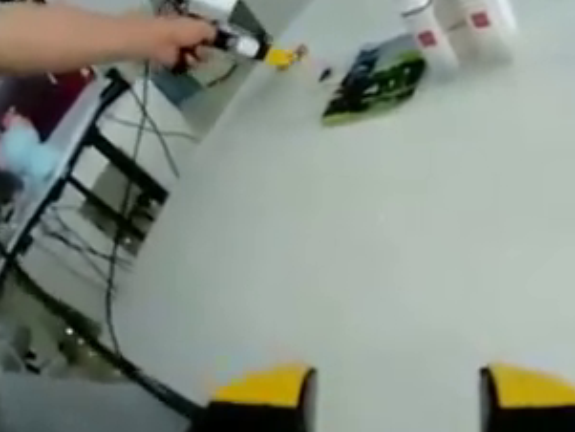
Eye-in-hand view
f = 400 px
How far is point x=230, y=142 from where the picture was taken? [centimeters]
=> Roughly 58.0 cm.
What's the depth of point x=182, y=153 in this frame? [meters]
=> The camera is 2.208 m from point x=182, y=153.
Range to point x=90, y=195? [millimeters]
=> About 1521 mm from the camera.
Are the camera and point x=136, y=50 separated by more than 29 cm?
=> yes
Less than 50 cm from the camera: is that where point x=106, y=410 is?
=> yes
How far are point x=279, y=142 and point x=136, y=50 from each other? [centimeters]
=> Looks like 24.3 cm.
